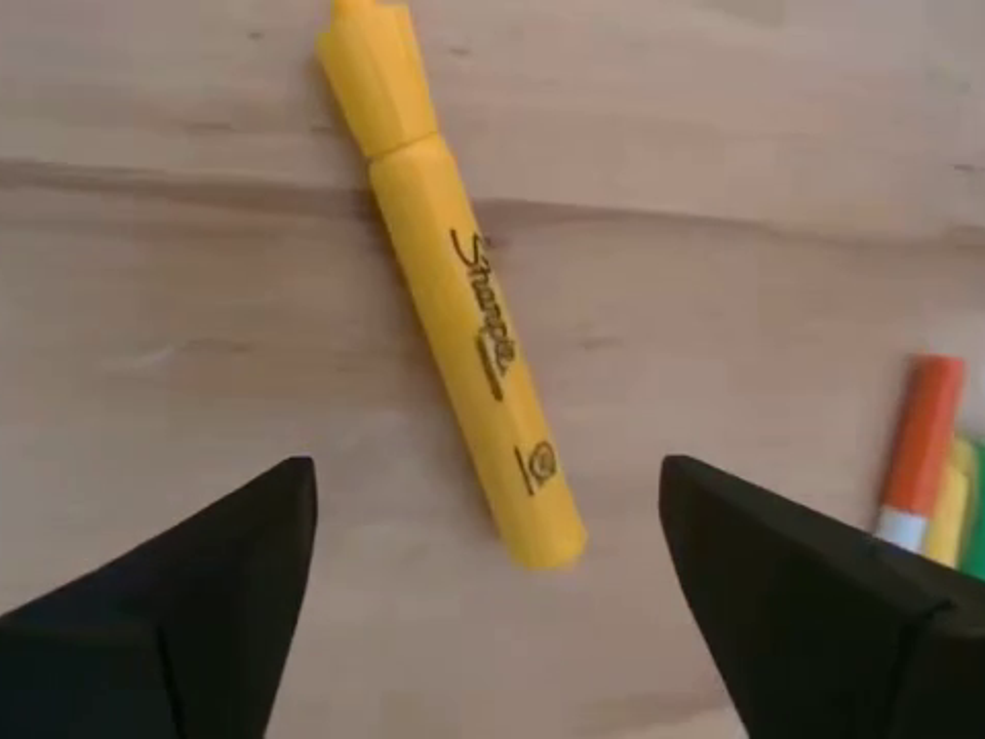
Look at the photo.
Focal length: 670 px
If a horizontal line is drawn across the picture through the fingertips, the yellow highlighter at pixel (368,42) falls above it.
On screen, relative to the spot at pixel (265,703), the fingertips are higher.
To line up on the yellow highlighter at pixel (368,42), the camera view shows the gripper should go up.
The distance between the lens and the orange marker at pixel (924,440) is 7.6 inches.
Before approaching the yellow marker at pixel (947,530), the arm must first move 5.7 inches to the right and 2.2 inches down.
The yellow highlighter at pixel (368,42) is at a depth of 4.7 inches.
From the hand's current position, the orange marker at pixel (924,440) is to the right.
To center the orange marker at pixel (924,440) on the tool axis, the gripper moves 5.2 inches to the right and 1.1 inches down.
